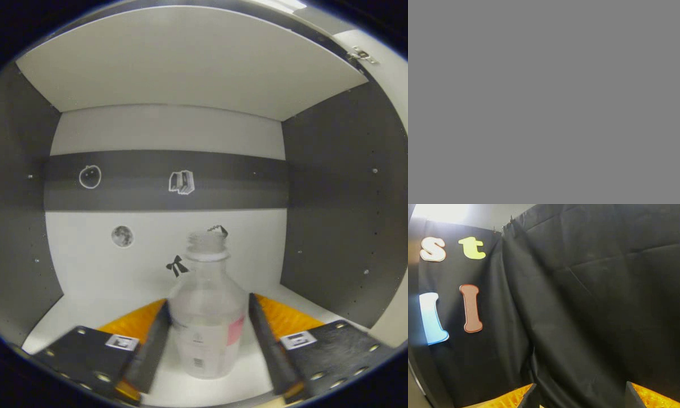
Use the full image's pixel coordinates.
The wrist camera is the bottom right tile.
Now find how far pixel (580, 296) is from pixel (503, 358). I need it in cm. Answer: around 71.0 centimetres
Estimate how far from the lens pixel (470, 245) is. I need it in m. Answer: around 1.238 metres
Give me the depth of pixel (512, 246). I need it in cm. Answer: around 135.3 centimetres
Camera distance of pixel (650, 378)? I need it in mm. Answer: around 634 millimetres
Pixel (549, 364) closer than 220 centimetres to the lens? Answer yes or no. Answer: yes
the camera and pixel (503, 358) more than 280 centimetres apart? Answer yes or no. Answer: no
